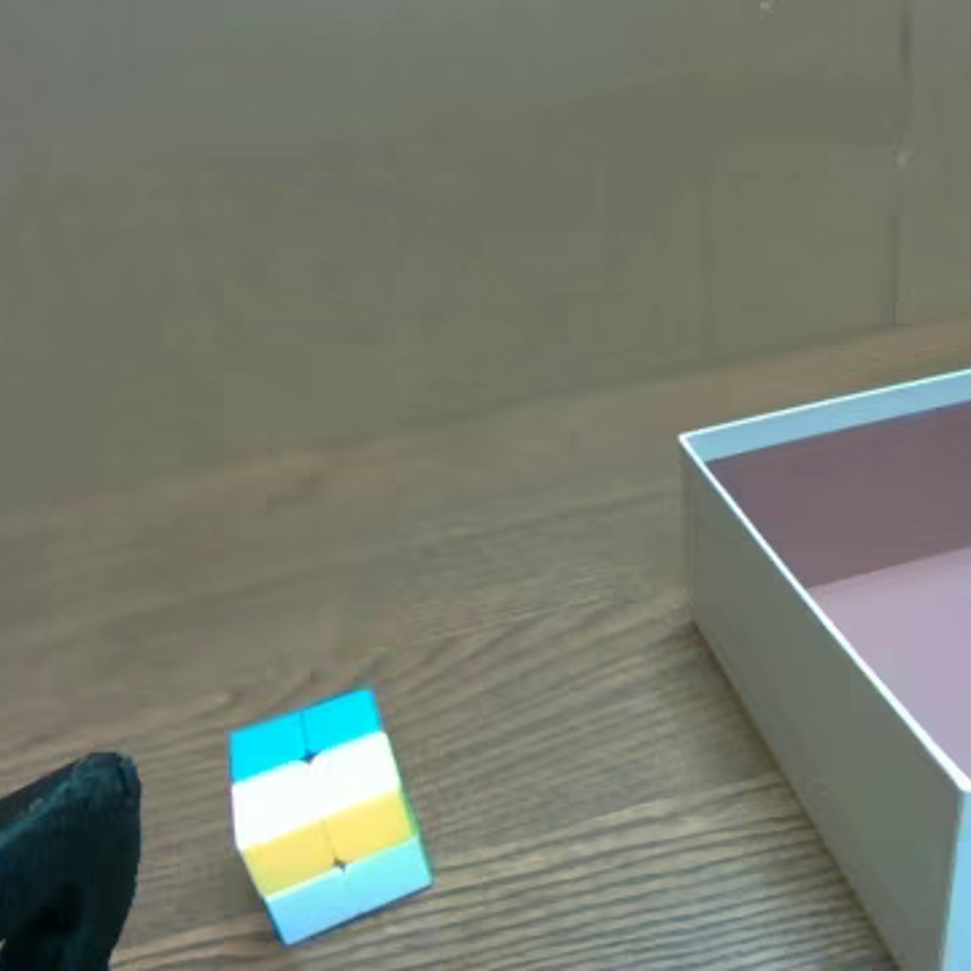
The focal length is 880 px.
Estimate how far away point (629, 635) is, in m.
0.388
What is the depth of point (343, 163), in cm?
53.0
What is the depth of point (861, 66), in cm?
56.5
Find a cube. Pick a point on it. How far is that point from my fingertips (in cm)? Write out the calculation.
Where the fingertips would meet: at (564, 798), depth ≈ 9.5 cm
Cube: at (327, 832), depth ≈ 25.9 cm
Ahead = object depth - fingertip depth = 25.9 - 9.5 = 16.4 cm
Right of the fingertips ≈ -7.2 cm
Down from the fingertips ≈ 6.8 cm
Straight-line distance = √(ahead² + right² + down²) = √(16.4² + (-7.2)² + 6.8²) = 19.2 cm
